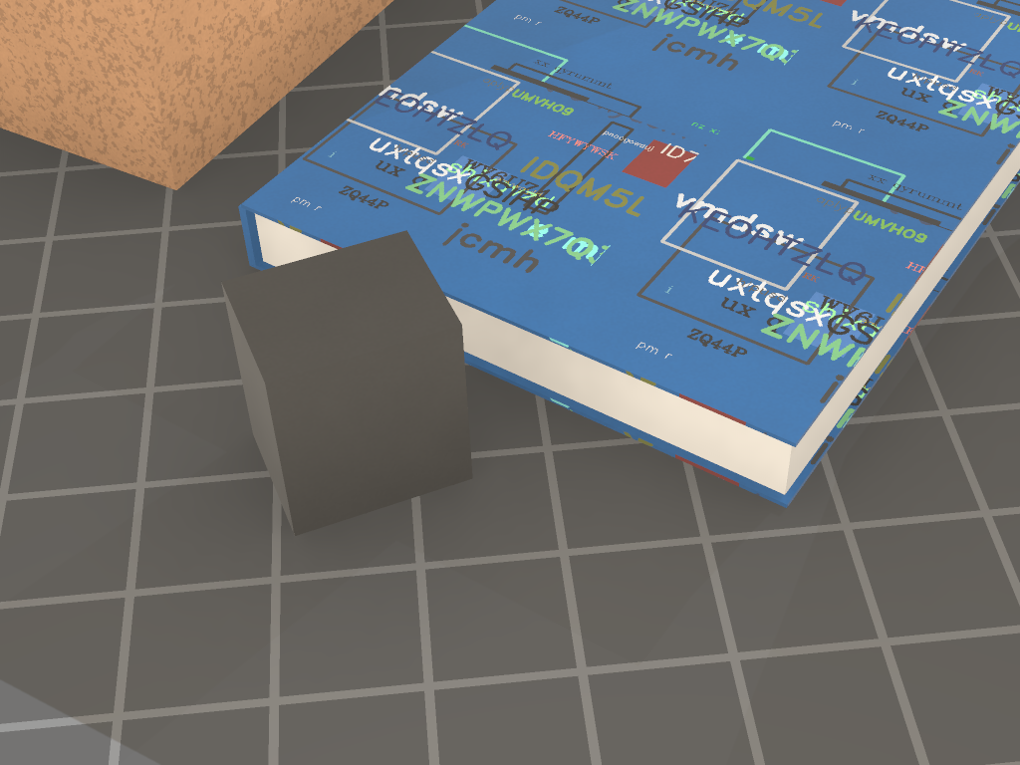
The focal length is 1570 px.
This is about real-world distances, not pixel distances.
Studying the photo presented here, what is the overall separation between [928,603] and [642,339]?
0.240ft

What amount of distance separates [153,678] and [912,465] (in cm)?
14.8

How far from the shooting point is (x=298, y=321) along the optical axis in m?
0.279

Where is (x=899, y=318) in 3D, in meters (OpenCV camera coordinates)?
(0.080, -0.013, 0.323)

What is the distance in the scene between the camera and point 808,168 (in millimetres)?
343

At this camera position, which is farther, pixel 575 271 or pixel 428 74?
pixel 428 74

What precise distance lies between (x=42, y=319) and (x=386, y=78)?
0.115 metres

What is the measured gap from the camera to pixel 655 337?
12.06 inches

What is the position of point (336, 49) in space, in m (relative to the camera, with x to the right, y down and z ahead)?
(-0.046, -0.088, 0.415)

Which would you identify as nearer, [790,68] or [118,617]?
[118,617]

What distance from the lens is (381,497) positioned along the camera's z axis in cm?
29.8

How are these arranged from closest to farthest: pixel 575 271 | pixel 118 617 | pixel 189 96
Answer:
1. pixel 118 617
2. pixel 575 271
3. pixel 189 96

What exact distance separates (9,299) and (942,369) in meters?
0.202

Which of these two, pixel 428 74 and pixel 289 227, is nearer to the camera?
pixel 289 227

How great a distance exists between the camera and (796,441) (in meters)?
0.285

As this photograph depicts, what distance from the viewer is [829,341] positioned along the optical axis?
0.304m

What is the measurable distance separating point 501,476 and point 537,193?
69 millimetres

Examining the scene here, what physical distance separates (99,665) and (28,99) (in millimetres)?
164

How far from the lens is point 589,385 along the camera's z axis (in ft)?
1.026

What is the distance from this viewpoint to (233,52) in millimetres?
376

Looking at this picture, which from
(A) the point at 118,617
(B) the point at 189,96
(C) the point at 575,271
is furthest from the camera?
(B) the point at 189,96

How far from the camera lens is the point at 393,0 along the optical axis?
0.433 meters

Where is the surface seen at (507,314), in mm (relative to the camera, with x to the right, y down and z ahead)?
(-1, -14, 312)
